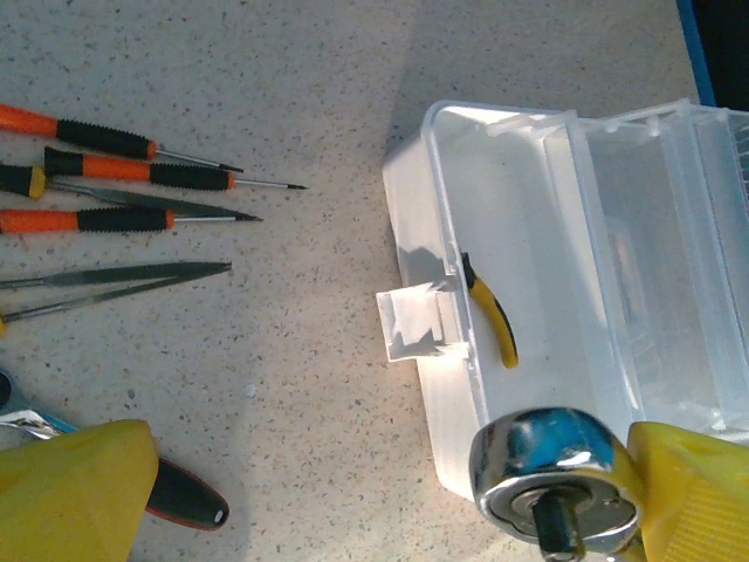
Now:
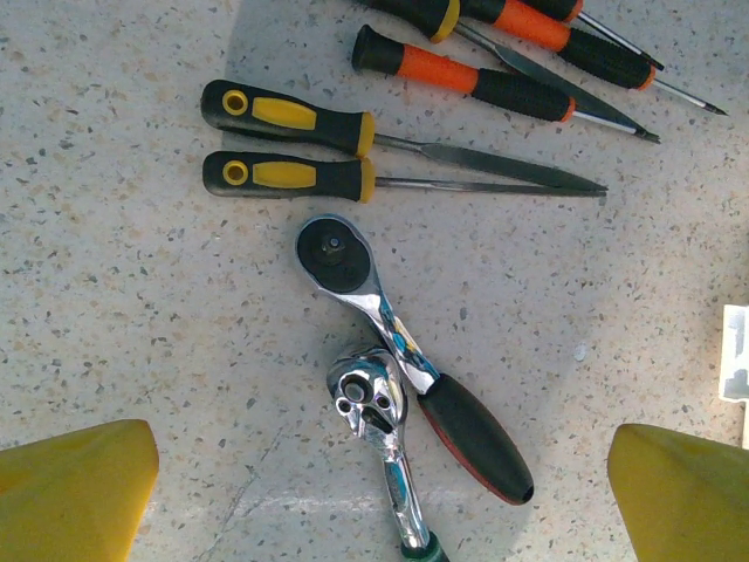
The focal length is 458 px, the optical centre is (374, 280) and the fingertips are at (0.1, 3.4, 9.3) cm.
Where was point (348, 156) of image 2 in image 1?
out of view
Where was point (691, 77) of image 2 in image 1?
[275, 169]
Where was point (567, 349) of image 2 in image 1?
[237, 391]
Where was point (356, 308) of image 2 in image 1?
[6, 427]
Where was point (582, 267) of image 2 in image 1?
[229, 326]
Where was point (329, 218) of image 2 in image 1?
out of view
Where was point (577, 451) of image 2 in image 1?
[275, 466]
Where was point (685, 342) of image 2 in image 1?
[339, 354]
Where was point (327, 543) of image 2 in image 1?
out of view
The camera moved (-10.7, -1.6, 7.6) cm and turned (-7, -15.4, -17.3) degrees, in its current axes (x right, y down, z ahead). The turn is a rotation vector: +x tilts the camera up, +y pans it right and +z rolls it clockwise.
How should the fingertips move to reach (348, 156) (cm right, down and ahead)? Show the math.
In image 1: out of view, so can't triangulate
Estimated depth ≈ 17.8 cm
Right of the camera = (x - centre x) * depth / focal length = (348 - 374) * 17.8 / 458 = -1.0 cm
Down from the camera = (y - centre y) * depth / focal length = (156 - 280) * 17.8 / 458 = -4.8 cm
From the fingertips = (right, down, depth) - fingertips = (-1.0, -4.8, 17.8) - (0.1, 3.4, 9.3) = (-1.1, -8.2, 8.5) cm
Between the fingers? no
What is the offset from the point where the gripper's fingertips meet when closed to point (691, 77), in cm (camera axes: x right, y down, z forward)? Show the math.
In image 1: (275, 169)
Lens distortion: small
Corrected for the turn = (275, 169) rotated by (7, 15.4, 17.3) degrees = (444, 103)
Parallax in x = 444 - 691 = -247 px
Pixels from centre = 444 - 374 = 70 px
Depth = (focal length * move right - pixels from centre * move ahead) / parallax = (458 * (-10.7) - 70 * 7.6) / (-247) = (-4900.6 - 532) / (-247) = -5432.6 / (-247) = 22.0 cm
Right of the camera ≈ 15.5 cm
Down from the camera ≈ -9.9 cm
From the fingertips = (right, down, depth) - fingertips = (15.5, -9.9, 22.0) - (0.1, 3.4, 9.3) = (15.4, -13.3, 12.7) cm
Between the fingers? no
